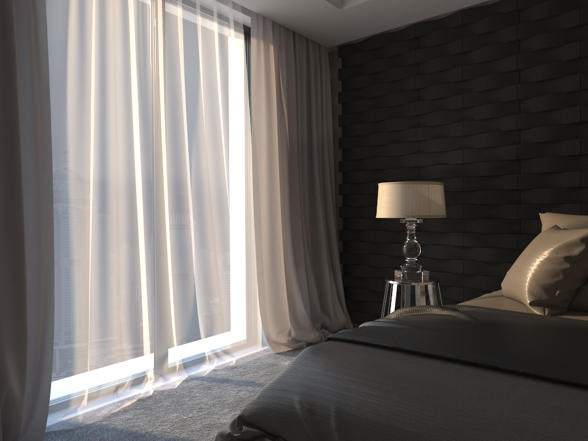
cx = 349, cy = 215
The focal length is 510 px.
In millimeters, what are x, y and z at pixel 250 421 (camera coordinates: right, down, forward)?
(-341, 704, 1728)

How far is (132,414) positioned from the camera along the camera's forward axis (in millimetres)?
2639

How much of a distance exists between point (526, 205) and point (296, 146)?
1792 mm

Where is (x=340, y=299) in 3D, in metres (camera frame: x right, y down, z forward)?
(-0.08, 0.72, 4.31)

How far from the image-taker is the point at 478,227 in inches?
140

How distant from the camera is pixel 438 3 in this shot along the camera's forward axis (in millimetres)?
3514

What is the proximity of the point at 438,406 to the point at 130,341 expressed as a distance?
83.2 inches

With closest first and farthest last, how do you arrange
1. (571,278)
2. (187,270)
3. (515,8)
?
(571,278) < (187,270) < (515,8)

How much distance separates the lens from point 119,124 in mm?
2775

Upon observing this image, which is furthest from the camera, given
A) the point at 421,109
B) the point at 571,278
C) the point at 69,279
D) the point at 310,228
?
the point at 310,228

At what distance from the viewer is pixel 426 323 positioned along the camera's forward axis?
1.93 metres

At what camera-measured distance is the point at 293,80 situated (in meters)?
4.00

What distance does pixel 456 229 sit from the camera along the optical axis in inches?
145

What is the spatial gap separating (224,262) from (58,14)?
5.67 feet

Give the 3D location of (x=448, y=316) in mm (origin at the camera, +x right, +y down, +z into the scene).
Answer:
(397, 406, 2026)

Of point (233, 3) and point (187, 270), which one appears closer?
point (187, 270)

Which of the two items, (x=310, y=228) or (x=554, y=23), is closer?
(x=554, y=23)

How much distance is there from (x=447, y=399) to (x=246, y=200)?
2.54 meters

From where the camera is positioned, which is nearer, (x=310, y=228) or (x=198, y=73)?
(x=198, y=73)

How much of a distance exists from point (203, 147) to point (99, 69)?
0.77 metres

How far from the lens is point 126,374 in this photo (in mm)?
2821

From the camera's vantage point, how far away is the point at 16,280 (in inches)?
85.4

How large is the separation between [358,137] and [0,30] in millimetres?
2634
